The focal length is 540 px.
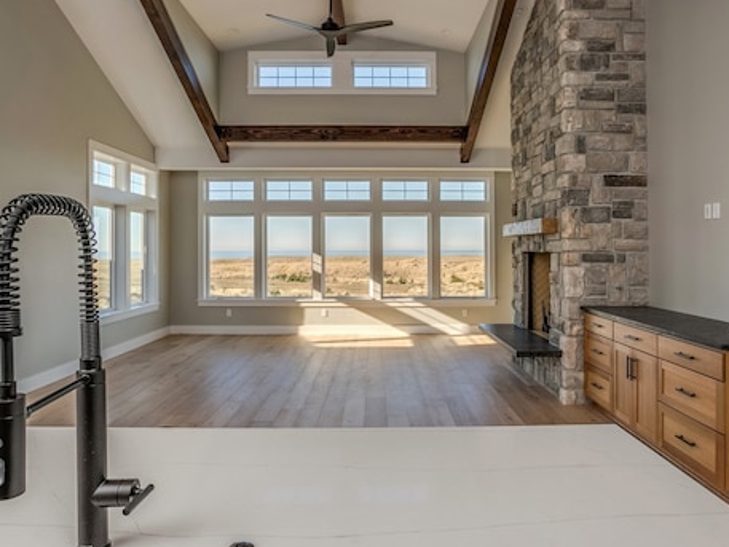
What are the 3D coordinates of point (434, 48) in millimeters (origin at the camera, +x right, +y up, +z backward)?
(1040, 3406, -8293)

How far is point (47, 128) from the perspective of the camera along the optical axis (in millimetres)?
5286

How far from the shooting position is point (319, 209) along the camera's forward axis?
905 centimetres

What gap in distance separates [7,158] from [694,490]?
551 centimetres

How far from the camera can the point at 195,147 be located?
8195 mm

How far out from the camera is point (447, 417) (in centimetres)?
461

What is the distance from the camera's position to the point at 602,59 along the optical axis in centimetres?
491

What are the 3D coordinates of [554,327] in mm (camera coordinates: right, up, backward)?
(1792, -518, -5295)

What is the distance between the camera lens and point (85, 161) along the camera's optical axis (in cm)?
608

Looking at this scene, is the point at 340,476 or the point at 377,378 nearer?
the point at 340,476

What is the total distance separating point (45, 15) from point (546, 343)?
5959 millimetres

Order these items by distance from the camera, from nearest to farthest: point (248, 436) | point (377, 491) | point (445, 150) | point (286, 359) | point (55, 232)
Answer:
point (377, 491)
point (248, 436)
point (55, 232)
point (286, 359)
point (445, 150)

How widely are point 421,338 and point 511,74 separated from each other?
4006mm

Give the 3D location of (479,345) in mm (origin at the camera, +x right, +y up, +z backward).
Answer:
(1657, -1052, -8028)

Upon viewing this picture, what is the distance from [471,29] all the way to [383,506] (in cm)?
775

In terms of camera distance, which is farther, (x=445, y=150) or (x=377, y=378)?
(x=445, y=150)

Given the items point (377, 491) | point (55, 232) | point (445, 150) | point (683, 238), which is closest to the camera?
point (377, 491)

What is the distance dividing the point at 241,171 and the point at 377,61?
2.79 meters

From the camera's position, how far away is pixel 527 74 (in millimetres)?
6175

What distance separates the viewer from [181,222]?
29.1ft

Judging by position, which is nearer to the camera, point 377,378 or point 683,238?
point 683,238

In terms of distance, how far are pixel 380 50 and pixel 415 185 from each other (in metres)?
2.22

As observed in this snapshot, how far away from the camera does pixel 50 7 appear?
17.2ft
